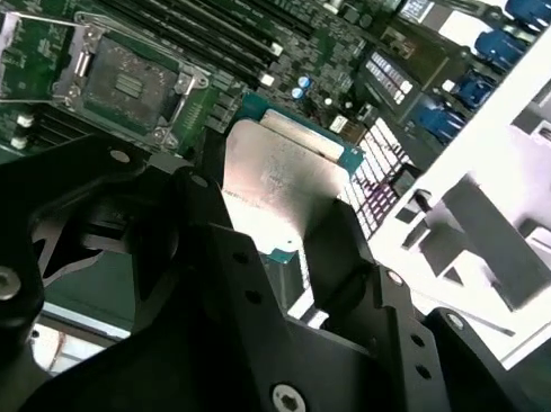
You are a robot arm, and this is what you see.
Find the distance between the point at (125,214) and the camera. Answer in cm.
Maybe 10.3 cm.
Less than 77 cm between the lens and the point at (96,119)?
Yes
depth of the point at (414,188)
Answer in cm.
Roughly 21.6 cm from the viewpoint.
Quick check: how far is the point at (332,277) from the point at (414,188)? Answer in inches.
That's roughly 3.8 in.
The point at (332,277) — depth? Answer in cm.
Depth: 13.8 cm.
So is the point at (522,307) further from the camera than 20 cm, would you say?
Yes
